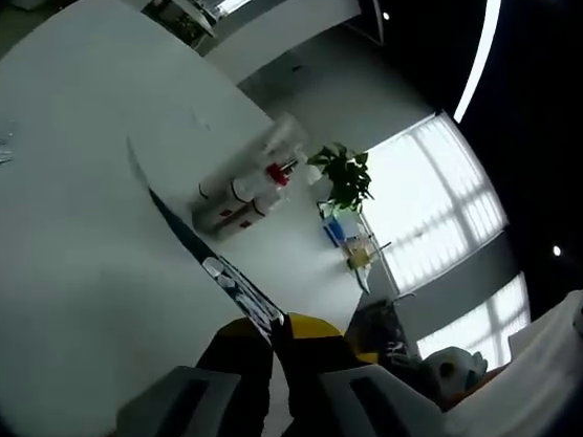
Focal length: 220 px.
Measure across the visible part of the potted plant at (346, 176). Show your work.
Physical size ≈ 33.6 cm
Edges: (332, 149), (361, 203)
Apparent size = √((361 - 332)² + (203 - 149)²) = 61 px
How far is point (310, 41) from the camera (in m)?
2.74
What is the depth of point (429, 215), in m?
2.06
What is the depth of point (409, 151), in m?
2.21
